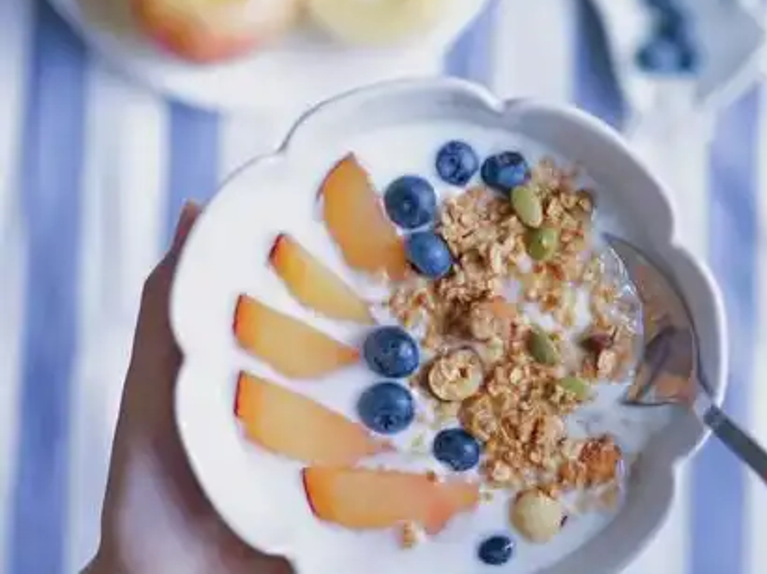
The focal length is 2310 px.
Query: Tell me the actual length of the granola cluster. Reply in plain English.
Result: About 95 millimeters, I think.
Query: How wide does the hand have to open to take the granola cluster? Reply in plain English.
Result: 61 millimeters wide.
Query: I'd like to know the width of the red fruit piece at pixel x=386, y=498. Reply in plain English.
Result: Probably around 16 millimeters.
